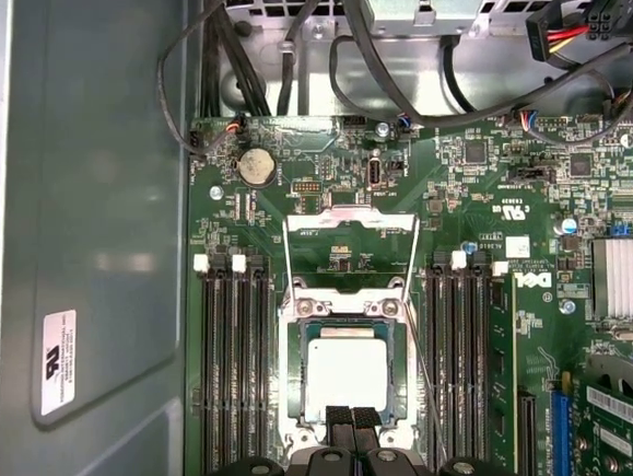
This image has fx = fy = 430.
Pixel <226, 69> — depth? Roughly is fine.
Somewhere near 27 centimetres.
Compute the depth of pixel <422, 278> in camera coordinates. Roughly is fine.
It's about 24 centimetres away.
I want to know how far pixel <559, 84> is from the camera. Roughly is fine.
I'd say 23 centimetres.
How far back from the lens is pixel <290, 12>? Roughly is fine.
I'd estimate 25 centimetres.
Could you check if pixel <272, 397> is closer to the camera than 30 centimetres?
yes
